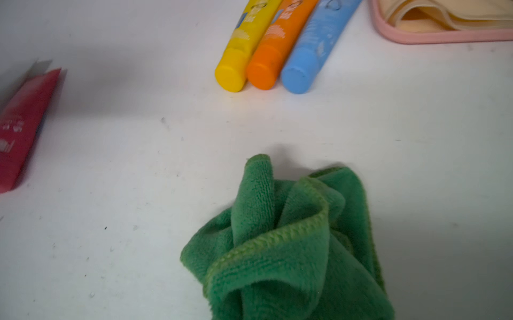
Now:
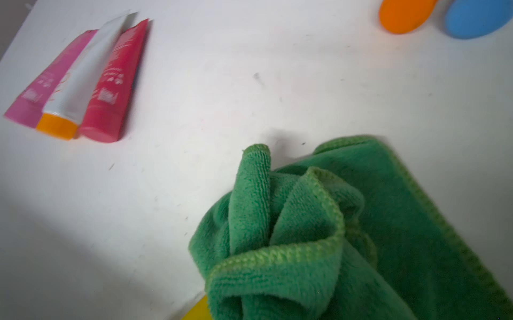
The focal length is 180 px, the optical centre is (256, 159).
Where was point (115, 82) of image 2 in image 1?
[12, 129]
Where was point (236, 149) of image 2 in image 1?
[141, 182]
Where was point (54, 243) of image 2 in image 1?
out of view
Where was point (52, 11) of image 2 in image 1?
out of view
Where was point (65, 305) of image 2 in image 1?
out of view
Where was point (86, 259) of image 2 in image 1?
out of view
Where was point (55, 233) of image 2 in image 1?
out of view
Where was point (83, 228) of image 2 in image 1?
out of view
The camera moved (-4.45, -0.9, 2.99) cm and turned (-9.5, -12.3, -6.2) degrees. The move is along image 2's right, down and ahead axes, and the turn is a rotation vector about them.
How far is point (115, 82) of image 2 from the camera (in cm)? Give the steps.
Match in image 1: (12, 129)
Lens distortion: small
With the camera's turn undone = (12, 129) rotated by (9.5, 12.3, 6.2) degrees = (95, 87)
Shift in x = 95 - 115 = -20 px
Pixels from centre = 95 - 256 = -161 px
Depth = (focal length * move right - pixels from centre * move ahead) / shift = (180 * (-4.45) - (-161) * 2.99) / (-20) = (-801 - (-481.39)) / (-20) = -319.61 / (-20) = 16.0 cm
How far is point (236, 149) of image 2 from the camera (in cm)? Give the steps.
Match in image 1: (141, 182)
Lens distortion: small
With the camera's turn undone = (141, 182) rotated by (9.5, 12.3, 6.2) degrees = (190, 142)
Shift in x = 190 - 236 = -46 px
Pixels from centre = 190 - 256 = -66 px
Depth = (focal length * move right - pixels from centre * move ahead) / shift = (180 * (-4.45) - (-66) * 2.99) / (-46) = (-801 - (-197.34)) / (-46) = -603.66 / (-46) = 13.1 cm
